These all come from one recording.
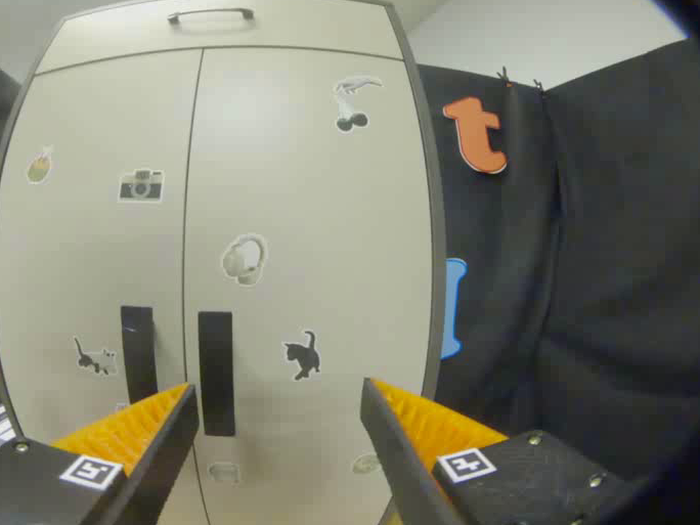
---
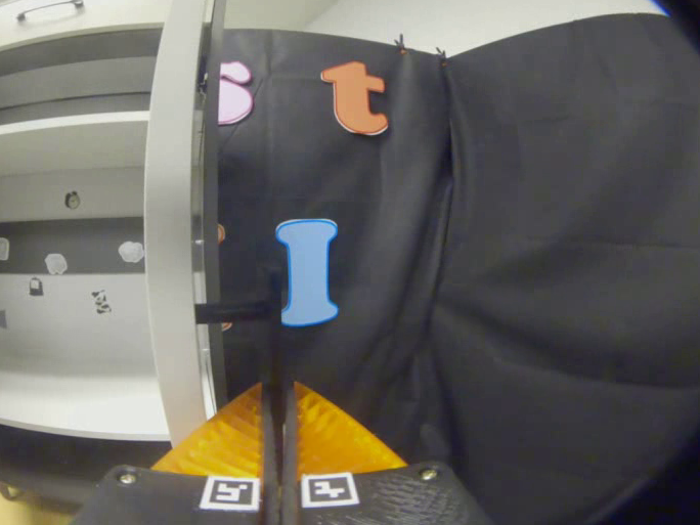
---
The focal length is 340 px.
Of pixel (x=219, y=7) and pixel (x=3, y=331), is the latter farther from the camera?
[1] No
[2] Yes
[2] Yes
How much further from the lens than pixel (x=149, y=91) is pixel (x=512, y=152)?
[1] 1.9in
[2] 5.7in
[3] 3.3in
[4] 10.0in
[4] 10.0in
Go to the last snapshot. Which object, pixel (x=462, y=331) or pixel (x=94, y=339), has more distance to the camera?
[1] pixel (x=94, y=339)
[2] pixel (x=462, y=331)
[2] pixel (x=462, y=331)
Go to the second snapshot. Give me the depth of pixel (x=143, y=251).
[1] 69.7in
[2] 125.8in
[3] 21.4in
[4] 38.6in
[3] 21.4in
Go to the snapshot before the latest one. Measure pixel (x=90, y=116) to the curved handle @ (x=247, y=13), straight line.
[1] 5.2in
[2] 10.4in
[2] 10.4in
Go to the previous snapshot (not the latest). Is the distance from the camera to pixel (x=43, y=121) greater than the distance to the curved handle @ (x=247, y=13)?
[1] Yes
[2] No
[2] No
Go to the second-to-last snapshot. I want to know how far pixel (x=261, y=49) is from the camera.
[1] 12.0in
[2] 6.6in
[1] 12.0in
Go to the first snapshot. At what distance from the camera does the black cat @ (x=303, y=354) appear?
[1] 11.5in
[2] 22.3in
[1] 11.5in
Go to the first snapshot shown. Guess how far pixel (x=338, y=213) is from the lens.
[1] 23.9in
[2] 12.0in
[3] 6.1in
[2] 12.0in
